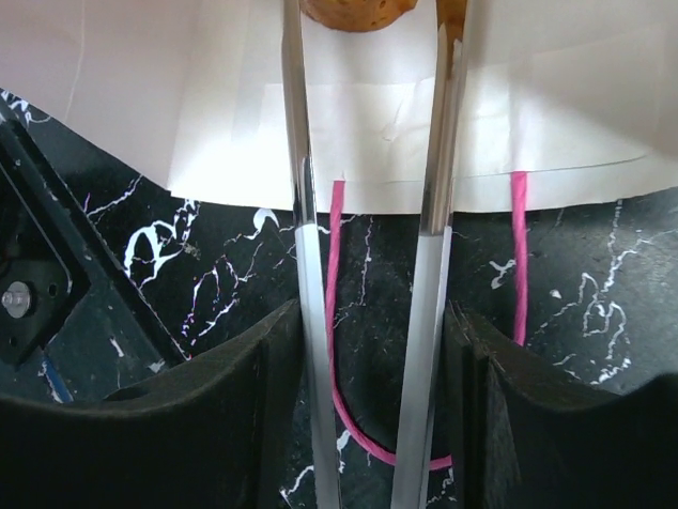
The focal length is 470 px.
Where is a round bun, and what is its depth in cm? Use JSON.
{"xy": [368, 17], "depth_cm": 17.9}
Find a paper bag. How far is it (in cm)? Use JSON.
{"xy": [632, 89], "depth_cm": 15.2}
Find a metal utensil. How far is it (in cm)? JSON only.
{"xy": [317, 374], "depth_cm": 14.5}
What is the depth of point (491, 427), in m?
0.08
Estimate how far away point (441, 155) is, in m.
0.17
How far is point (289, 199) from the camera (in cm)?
19.8
